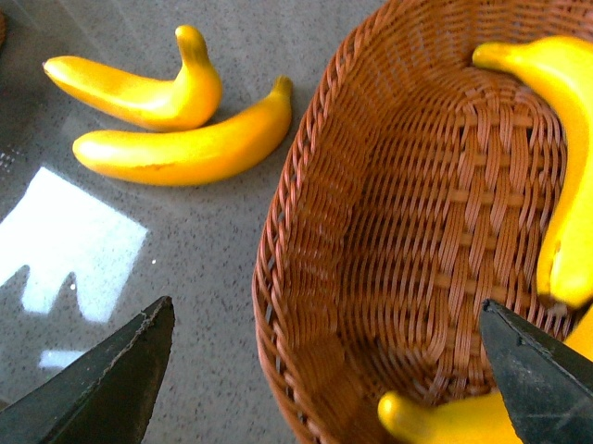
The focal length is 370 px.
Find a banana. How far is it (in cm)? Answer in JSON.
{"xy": [200, 156], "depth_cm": 26.3}
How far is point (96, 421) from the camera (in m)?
0.067
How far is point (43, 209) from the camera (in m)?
0.310
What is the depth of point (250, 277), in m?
0.262
